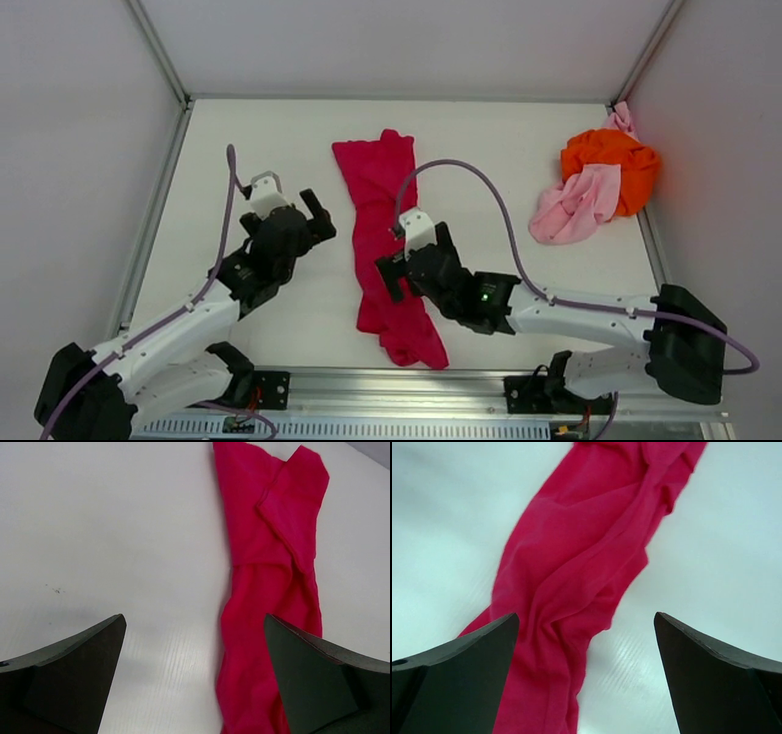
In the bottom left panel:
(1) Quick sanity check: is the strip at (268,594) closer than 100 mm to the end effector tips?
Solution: no
